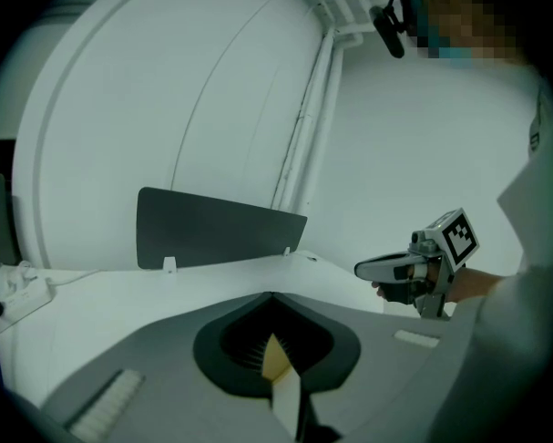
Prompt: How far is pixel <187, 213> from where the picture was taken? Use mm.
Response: 349 mm

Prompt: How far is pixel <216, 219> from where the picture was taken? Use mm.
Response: 423 mm

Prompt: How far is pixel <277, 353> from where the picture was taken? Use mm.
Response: 225 mm

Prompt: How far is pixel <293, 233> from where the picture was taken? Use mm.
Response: 792 mm

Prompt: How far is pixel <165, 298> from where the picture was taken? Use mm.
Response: 258 mm

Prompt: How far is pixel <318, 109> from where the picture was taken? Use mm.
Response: 834 mm

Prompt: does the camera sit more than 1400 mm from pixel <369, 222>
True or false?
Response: false

